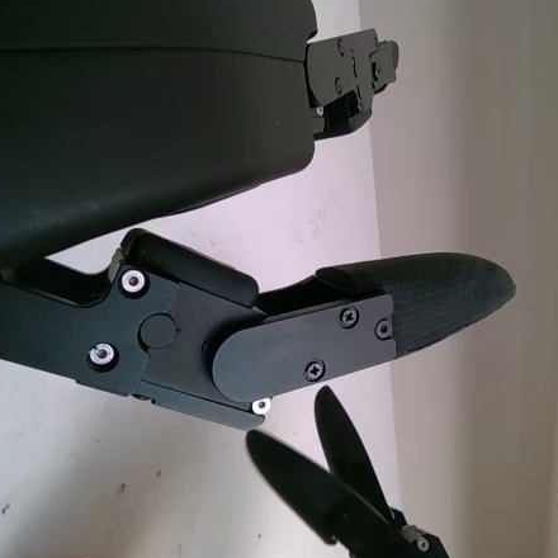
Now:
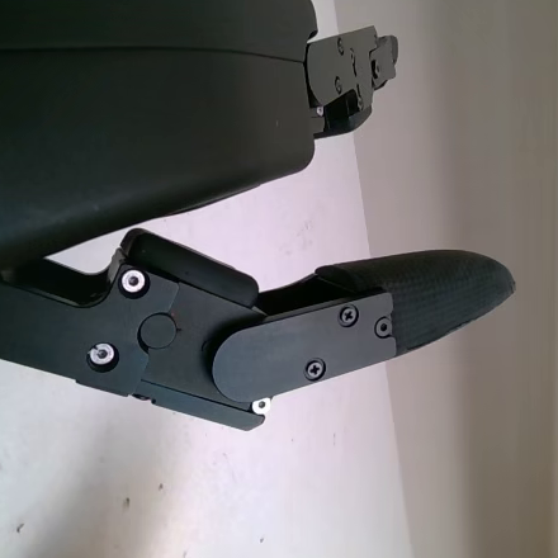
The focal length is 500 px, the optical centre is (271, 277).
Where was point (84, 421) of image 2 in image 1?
[80, 398]
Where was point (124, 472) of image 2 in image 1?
[120, 456]
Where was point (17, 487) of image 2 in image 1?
[4, 464]
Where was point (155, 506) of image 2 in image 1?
[151, 495]
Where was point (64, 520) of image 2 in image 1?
[53, 504]
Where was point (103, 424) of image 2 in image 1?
[100, 402]
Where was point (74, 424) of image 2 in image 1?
[69, 399]
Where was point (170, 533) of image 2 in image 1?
[165, 524]
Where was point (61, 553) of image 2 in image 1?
[49, 539]
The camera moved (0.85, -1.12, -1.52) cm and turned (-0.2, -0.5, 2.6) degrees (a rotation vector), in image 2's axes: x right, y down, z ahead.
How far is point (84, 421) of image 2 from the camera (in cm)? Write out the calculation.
Same point in image 1: (80, 398)
Lens distortion: small
Without the rotation = (80, 398) rotated by (0.2, 0.5, -2.6) degrees = (91, 404)
Disparity in y = 404 − 421 = -17 px
Pixels from centre = 404 − 277 = 127 px
Depth = (focal length × move down − pixels from centre × move ahead) ÷ disparity = (500 × (-1.12) − 127 × (-1.52)) ÷ (-17) = (-560 − (-193.04)) ÷ (-17) = -366.96 ÷ (-17) = 21.6 cm
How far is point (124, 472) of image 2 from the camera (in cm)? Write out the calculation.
Same point in image 1: (120, 456)
Lens distortion: small
Without the rotation = (120, 456) rotated by (0.2, 0.5, -2.6) degrees = (133, 460)
Disparity in y = 460 − 472 = -12 px
Pixels from centre = 460 − 277 = 183 px
Depth = (focal length × move down − pixels from centre × move ahead) ÷ disparity = (500 × (-1.12) − 183 × (-1.52)) ÷ (-12) = (-560 − (-278.16)) ÷ (-12) = -281.84 ÷ (-12) = 23.5 cm
